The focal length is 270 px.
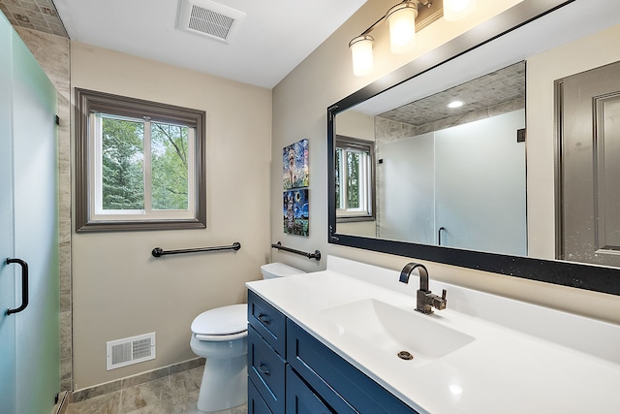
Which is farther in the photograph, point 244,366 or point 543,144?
point 244,366

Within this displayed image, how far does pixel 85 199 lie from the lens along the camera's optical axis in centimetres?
179

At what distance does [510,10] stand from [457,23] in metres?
0.19

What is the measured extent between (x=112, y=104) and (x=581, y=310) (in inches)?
104

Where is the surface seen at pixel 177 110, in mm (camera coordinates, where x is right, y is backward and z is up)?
(-1033, -2088, 757)

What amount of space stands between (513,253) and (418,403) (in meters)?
0.61

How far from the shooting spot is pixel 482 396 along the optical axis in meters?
0.54

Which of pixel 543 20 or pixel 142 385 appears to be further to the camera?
pixel 142 385

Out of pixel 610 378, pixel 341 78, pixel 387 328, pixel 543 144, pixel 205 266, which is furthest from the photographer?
pixel 205 266

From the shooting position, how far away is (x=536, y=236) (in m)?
0.82

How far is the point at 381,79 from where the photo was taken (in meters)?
1.34

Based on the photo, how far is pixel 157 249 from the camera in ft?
6.54

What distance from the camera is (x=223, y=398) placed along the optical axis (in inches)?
66.0

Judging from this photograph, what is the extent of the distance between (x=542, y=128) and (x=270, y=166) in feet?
6.58

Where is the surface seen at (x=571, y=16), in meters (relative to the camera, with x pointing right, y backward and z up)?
(0.74, -0.75, 0.54)

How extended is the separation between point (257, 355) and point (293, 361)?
39 cm

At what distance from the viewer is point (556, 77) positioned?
30.7 inches

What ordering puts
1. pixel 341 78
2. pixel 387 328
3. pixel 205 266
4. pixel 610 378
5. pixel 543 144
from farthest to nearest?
1. pixel 205 266
2. pixel 341 78
3. pixel 387 328
4. pixel 543 144
5. pixel 610 378

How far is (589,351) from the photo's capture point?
70 cm

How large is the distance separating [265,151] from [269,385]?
1857 millimetres

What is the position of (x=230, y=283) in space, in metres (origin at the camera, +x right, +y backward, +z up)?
(-0.68, -2.28, -0.65)

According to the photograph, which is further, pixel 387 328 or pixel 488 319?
pixel 387 328

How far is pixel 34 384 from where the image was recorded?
1281 mm
